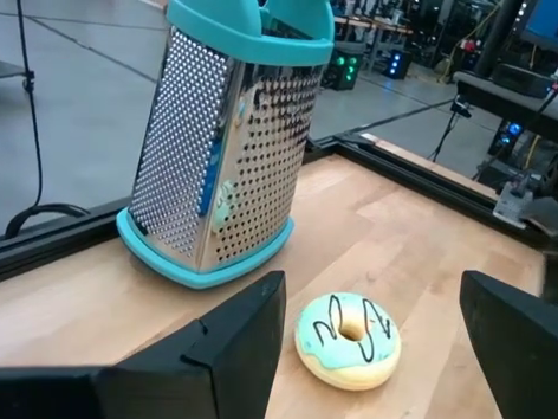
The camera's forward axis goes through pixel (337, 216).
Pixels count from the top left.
Give the vector from the gripper fingertips to the doughnut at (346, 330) in m, in the camera frame with x right, y down, z forward. -> (-0.003, 0.069, 0.186)
Please determine the vector pointing from the gripper's fingertips to the grater, with components in m along the camera axes (x right, y down, z forward). -> (-0.108, -0.014, 0.173)
